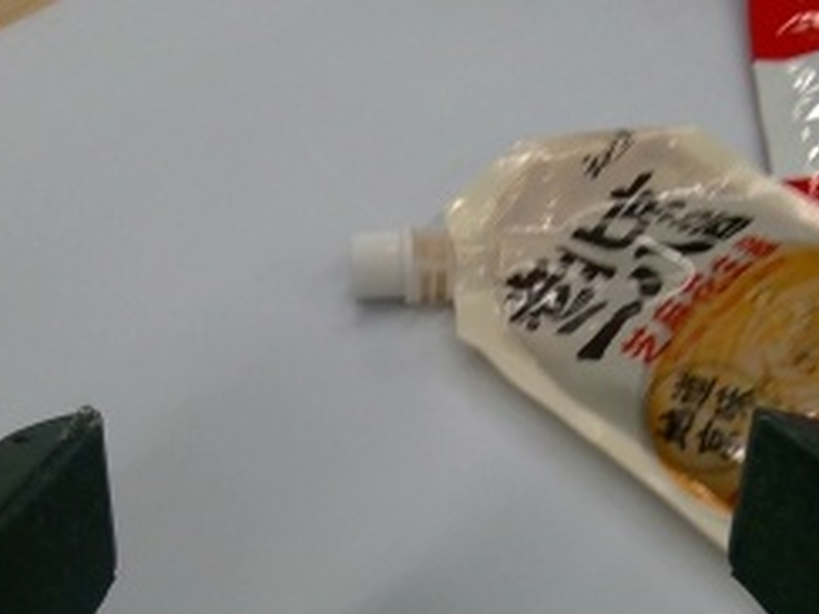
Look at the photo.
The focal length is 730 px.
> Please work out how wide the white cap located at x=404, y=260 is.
It's about 25 millimetres across.
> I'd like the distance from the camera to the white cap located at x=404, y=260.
Somewhere near 189 millimetres.
